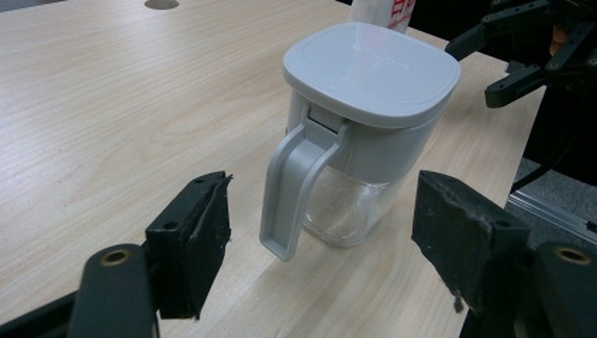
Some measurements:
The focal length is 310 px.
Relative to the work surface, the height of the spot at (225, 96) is 0.0 cm.
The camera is 18.3 cm above the work surface.
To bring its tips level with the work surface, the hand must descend 9.7 cm.
